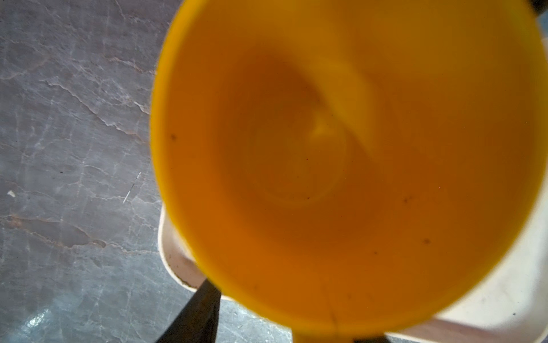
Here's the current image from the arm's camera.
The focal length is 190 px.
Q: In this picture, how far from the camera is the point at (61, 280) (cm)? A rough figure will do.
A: 15
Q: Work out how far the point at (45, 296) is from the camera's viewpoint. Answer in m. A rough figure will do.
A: 0.15
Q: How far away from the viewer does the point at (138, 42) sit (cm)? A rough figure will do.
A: 14
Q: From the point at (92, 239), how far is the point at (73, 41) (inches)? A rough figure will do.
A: 5
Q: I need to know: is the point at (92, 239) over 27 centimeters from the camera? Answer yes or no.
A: No.
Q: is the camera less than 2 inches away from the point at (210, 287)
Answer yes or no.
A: No.
